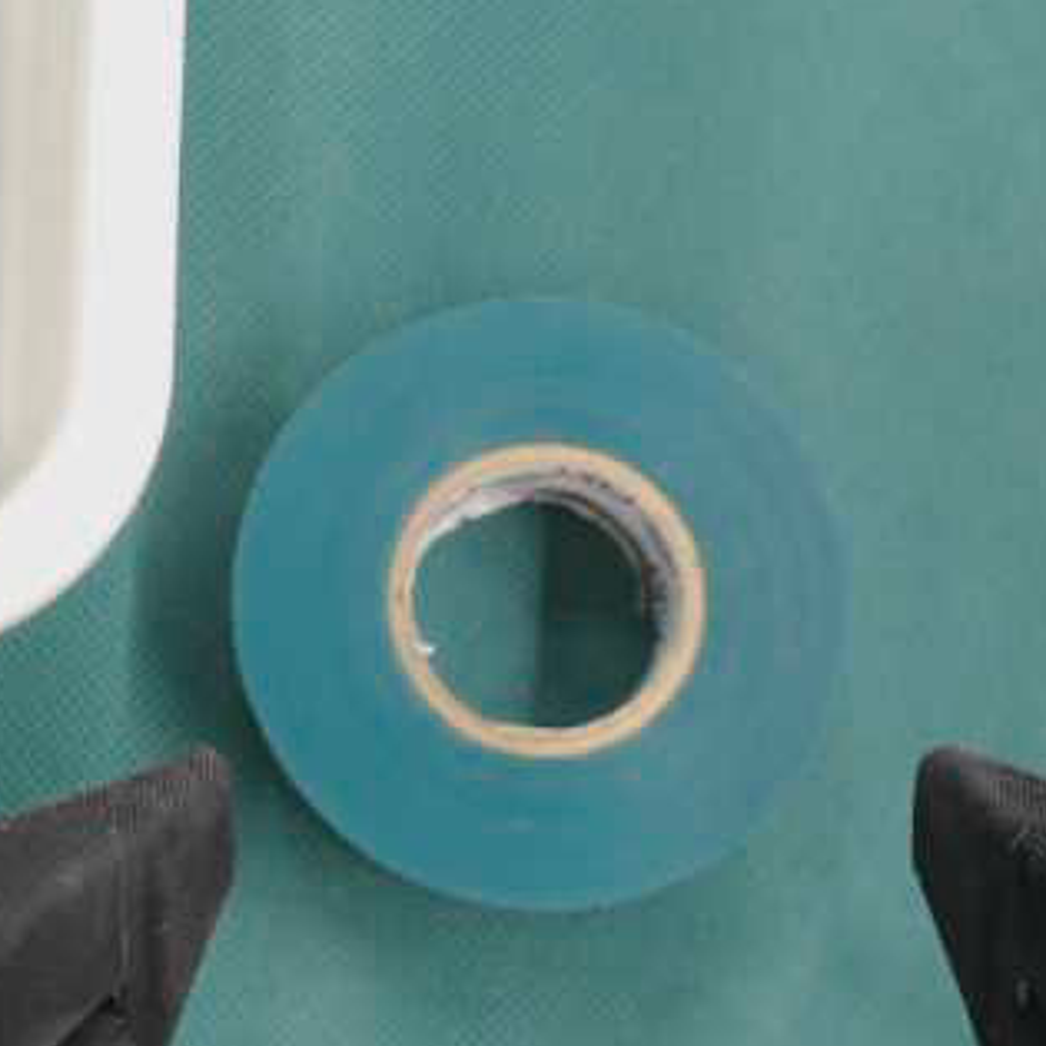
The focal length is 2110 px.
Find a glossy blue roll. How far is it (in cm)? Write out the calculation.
Pixel: (486, 825)
Edge pixels: (539, 303), (539, 908)
Apparent size = 908 − 303 = 605 px
Physical size ≈ 7.1 cm
Depth = focal length × physical size ÷ apparent size = 2110 × 7.1 ÷ 605 = 24.8 cm
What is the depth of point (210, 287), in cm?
26.4
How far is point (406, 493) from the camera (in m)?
0.246
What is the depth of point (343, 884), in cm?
25.8
